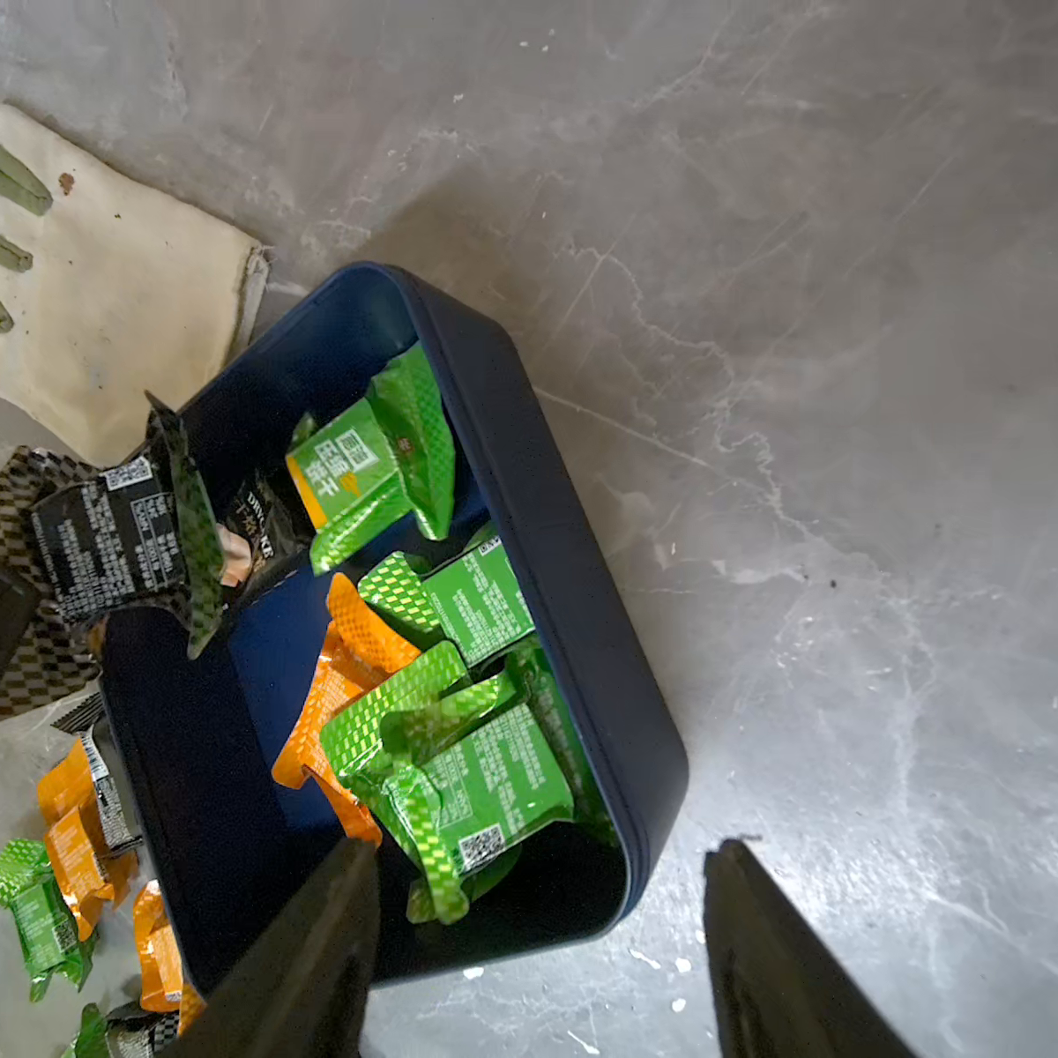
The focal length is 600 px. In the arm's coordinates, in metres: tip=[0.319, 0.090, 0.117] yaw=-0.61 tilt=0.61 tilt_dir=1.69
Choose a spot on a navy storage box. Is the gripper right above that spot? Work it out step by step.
Navy storage box: at (204, 718)
Going straight down, the gripper lands at: (672, 687)
Offset right in the image ~ -0.199 m
Offset up in the image ~ -0.031 m
Image right, in the arm's axes = (cos(yaw), sin(yaw)) = (cos(-0.61), sin(-0.61)) = (0.820, -0.573)
Image up, in the arm's axes = (-sin(yaw), cos(yaw)) = (0.573, 0.820)
Move = offset right * image right + offset up * image up = -0.199 * (0.820, -0.573) + (-0.031) * (0.573, 0.820) = (-0.181, 0.089) m
Goal = tip + move = (0.319, 0.090) + (-0.181, 0.089) = (0.138, 0.179) m
Length of the move = sqrt((-0.181)**2 + 0.089**2) = 0.202 m
Lined up (within 0.02 m)? 0.202 >= 0.02, so no
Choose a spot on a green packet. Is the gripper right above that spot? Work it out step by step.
Green packet: at (15, 875)
Going straight down, the gripper lands at: (672, 687)
Offset right in the image ~ -0.371 m
Offset up in the image ~ -0.142 m
Image right, in the arm's axes = (cos(yaw), sin(yaw)) = (cos(-0.61), sin(-0.61)) = (0.820, -0.573)
Image up, in the arm's axes = (-sin(yaw), cos(yaw)) = (0.573, 0.820)
Move = offset right * image right + offset up * image up = -0.371 * (0.820, -0.573) + (-0.142) * (0.573, 0.820) = (-0.386, 0.096) m
Goal = tip + move = (0.319, 0.090) + (-0.386, 0.096) = (-0.067, 0.186) m
Length of the move = sqrt((-0.386)**2 + 0.096**2) = 0.398 m
Lined up (within 0.02 m)? 0.398 >= 0.02, so no
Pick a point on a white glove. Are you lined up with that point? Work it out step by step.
White glove: at (133, 299)
Going straight down, the gripper lands at: (672, 687)
Offset right in the image ~ -0.268 m
Offset up in the image ~ 0.154 m
Image right, in the arm's axes = (cos(yaw), sin(yaw)) = (cos(-0.61), sin(-0.61)) = (0.820, -0.573)
Image up, in the arm's axes = (-sin(yaw), cos(yaw)) = (0.573, 0.820)
Move = offset right * image right + offset up * image up = -0.268 * (0.820, -0.573) + 0.154 * (0.573, 0.820) = (-0.132, 0.280) m
Goal = tip + move = (0.319, 0.090) + (-0.132, 0.280) = (0.187, 0.370) m
Length of the move = sqrt((-0.132)**2 + 0.280**2) = 0.310 m
Lined up (within 0.02 m)? 0.310 >= 0.02, so no
